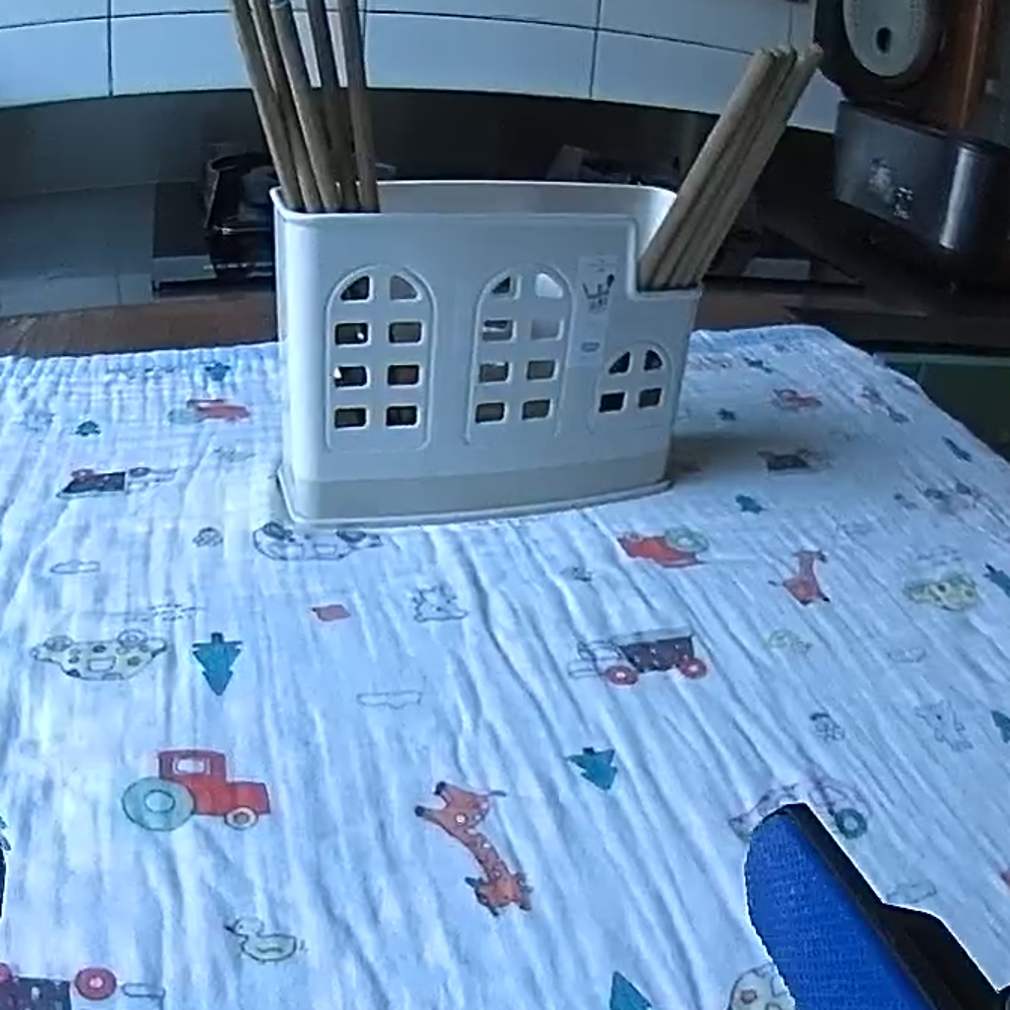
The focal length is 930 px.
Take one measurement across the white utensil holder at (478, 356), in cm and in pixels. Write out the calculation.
Real size ≈ 15.6 cm
Opposite edges: (485, 182), (492, 515)
Size in pixels = √((492 - 485)² + (515 - 182)²) = 333 px
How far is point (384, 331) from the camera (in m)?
0.373
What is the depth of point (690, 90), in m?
1.191
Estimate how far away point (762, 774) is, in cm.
29.1
